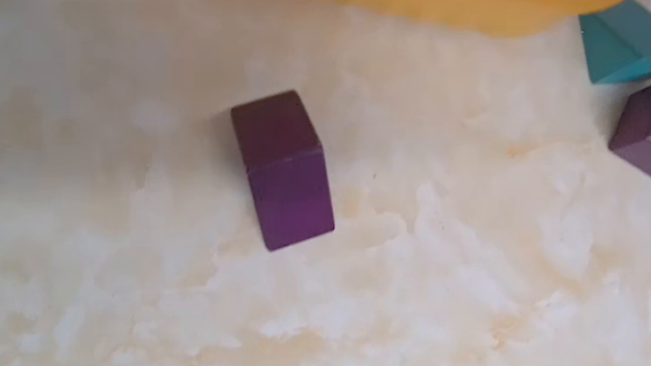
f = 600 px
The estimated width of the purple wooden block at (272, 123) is 2.8 centimetres.
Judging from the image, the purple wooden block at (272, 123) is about 5.6 centimetres long.
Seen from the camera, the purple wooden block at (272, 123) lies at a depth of 23.6 centimetres.
